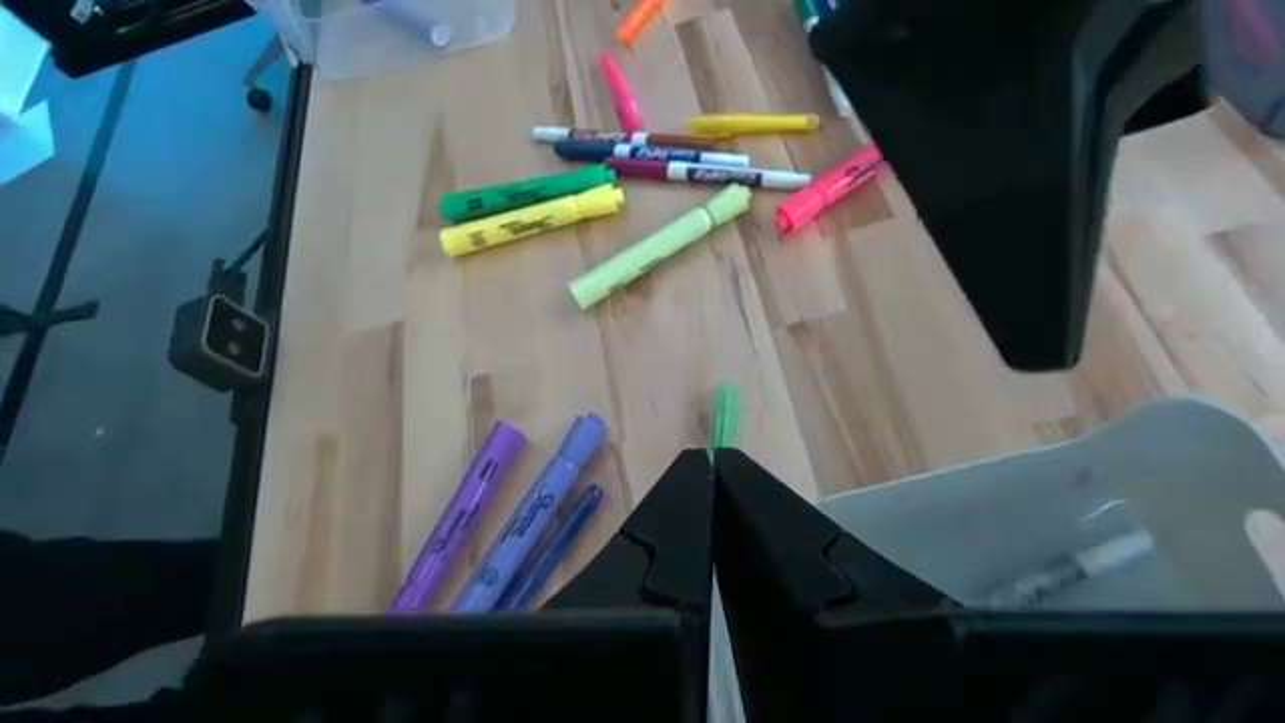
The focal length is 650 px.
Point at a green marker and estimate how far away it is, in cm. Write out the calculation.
Position in the image: (725, 207)
Edges: (574, 298), (748, 190)
Size in pixels = √((748 − 574)² + (298 − 190)²) = 205 px
Real size ≈ 12.3 cm
Distance from the camera = focal length × real size ÷ size in pixels = 650 × 12.3 ÷ 205 = 39.0 cm
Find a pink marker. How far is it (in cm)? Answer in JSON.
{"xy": [623, 97], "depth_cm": 45.9}
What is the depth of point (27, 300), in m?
1.931
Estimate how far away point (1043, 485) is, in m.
0.249
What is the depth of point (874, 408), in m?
0.326
